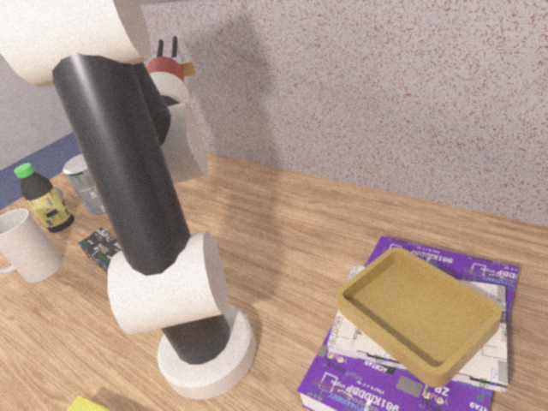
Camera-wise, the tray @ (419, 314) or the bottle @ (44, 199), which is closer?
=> The tray is closest.
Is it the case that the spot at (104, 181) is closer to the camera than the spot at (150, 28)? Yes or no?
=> yes
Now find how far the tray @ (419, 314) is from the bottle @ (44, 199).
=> 0.695 m or so.
